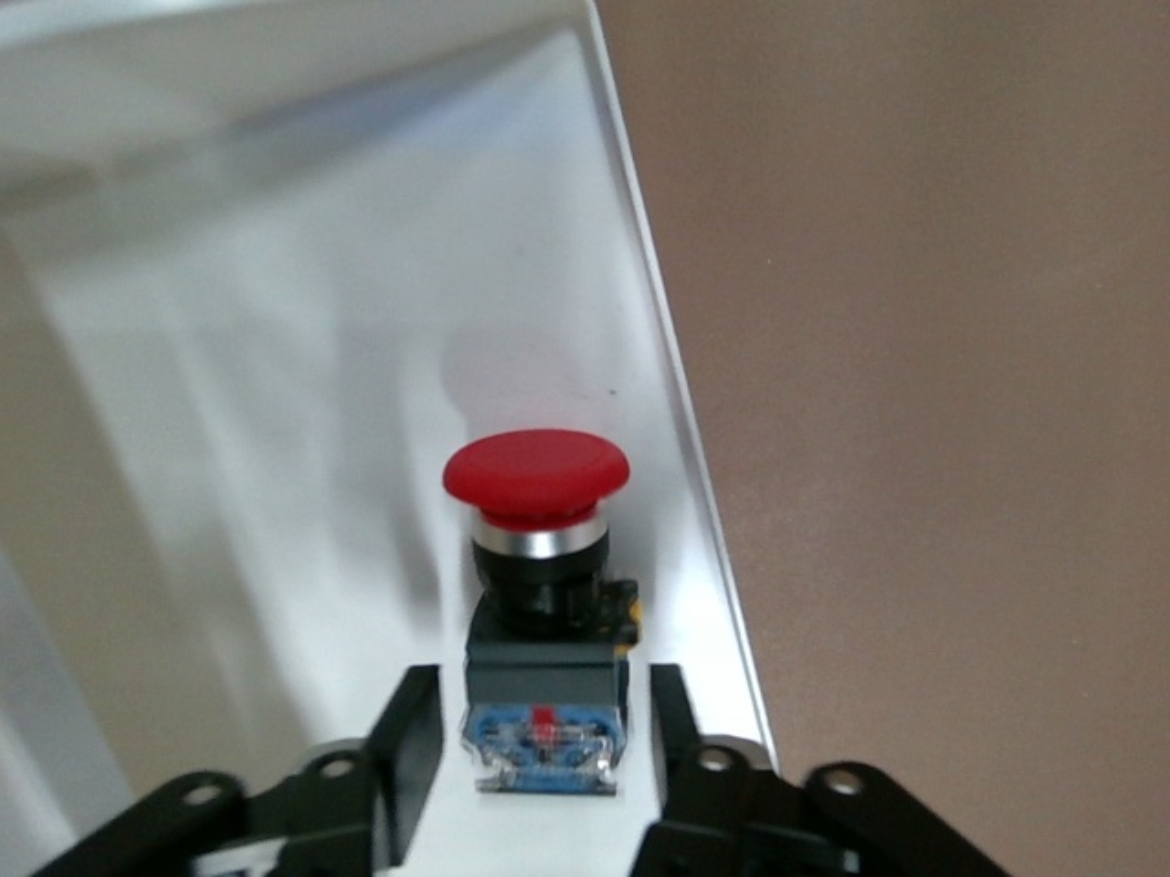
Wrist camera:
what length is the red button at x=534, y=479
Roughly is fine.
0.04 m
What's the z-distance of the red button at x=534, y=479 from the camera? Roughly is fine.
0.14 m
